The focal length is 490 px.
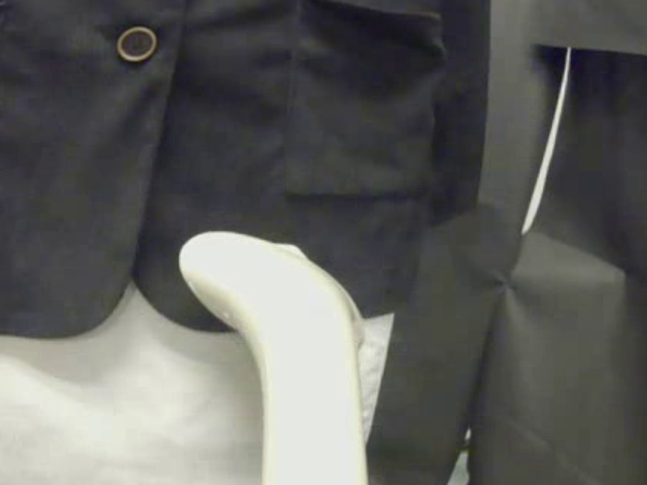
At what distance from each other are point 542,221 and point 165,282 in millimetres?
774

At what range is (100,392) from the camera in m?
0.285

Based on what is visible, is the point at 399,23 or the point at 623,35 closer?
the point at 399,23

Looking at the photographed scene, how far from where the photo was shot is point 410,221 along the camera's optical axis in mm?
317

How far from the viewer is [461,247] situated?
0.907m

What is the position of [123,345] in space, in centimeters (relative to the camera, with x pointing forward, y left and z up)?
(28.7, 12.7, -7.0)

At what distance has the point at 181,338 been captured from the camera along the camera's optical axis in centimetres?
29.4

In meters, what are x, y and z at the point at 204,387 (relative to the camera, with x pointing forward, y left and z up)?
(0.299, 0.078, -0.105)

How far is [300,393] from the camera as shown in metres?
0.131

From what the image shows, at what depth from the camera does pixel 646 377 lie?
2.052ft

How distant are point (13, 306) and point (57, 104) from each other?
0.465 ft

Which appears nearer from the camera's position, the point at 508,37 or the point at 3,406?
the point at 3,406

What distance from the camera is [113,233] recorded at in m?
0.265

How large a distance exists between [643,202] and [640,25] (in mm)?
328

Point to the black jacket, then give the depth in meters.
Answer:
(172, 71), 0.255 meters

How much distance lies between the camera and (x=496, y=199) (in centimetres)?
88.3

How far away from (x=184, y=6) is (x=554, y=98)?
764 mm

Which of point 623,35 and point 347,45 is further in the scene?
point 623,35

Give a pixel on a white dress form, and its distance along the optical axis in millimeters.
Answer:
(95, 407), 284 millimeters

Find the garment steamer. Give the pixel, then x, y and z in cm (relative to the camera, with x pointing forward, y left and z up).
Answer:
(297,453), at (11.5, 0.7, -6.1)
